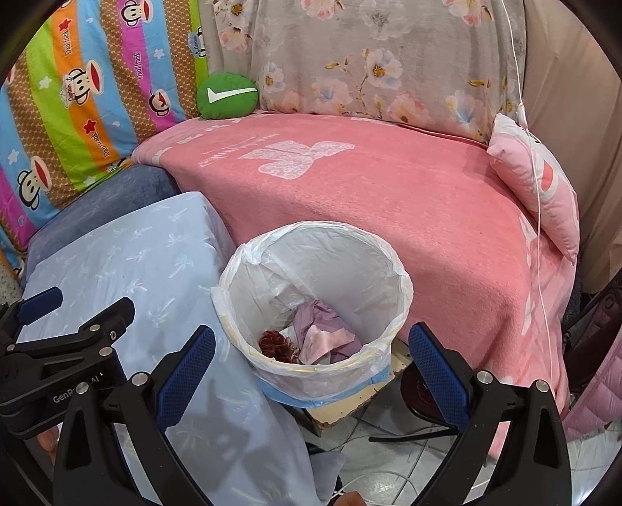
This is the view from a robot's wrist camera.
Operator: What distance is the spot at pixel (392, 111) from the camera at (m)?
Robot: 0.787 m
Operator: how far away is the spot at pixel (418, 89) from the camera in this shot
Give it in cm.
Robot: 64.9 cm
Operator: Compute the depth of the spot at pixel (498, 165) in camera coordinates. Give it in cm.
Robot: 39.8 cm
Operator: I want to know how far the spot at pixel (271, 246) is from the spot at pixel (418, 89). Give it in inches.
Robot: 31.6 in
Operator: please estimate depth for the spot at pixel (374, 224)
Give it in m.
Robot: 0.359 m
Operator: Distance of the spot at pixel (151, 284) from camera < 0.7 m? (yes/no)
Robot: yes
